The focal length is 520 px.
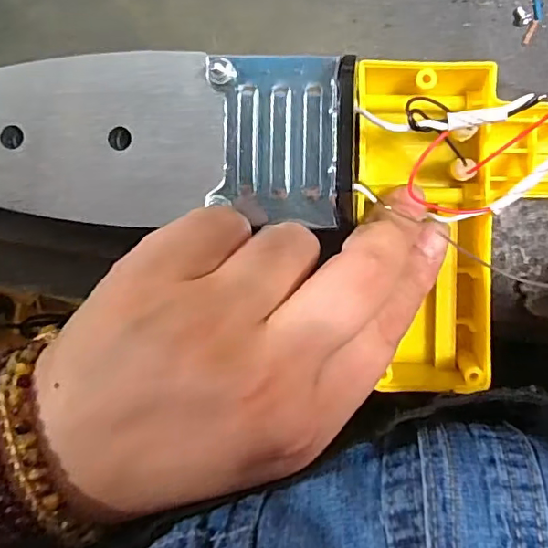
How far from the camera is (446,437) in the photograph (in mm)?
173

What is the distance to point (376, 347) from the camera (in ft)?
0.548

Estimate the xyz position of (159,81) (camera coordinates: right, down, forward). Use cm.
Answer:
(-3.8, -6.6, 17.9)

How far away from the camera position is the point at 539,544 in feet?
0.482

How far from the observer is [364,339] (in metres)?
0.164

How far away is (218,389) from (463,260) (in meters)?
0.100

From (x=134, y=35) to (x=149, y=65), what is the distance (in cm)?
3.4

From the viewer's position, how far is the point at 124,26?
0.663 feet

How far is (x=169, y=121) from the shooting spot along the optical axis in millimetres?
181

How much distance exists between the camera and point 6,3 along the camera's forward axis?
208mm

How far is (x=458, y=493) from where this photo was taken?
0.511 feet

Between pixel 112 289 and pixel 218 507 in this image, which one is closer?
pixel 112 289

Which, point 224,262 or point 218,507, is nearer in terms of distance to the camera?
point 224,262

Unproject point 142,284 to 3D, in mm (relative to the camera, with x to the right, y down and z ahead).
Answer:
(-34, 1, 154)

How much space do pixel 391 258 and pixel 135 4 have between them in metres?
0.141

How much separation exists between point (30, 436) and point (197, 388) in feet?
0.172

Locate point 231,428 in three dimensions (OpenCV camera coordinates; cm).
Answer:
(-1.0, 4.0, 15.5)

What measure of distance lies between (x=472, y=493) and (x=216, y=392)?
0.258 ft

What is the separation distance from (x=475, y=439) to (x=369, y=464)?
0.035 metres

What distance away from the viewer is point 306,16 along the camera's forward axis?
0.194 meters

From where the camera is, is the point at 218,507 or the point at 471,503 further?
the point at 218,507
